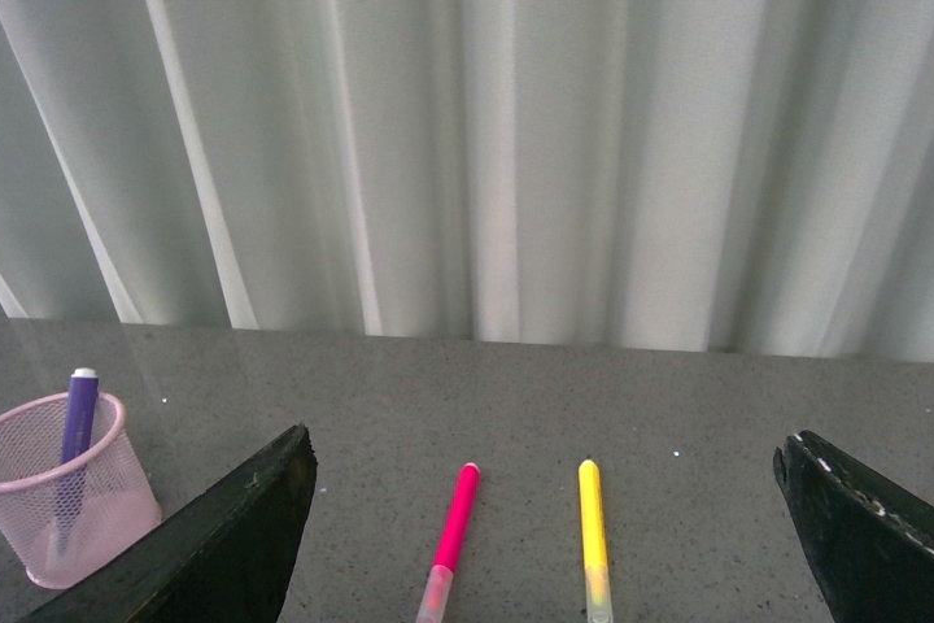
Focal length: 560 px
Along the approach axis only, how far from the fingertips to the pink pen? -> about 6.2 inches
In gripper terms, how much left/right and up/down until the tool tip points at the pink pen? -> 1.6 inches to the left and 10.0 inches down
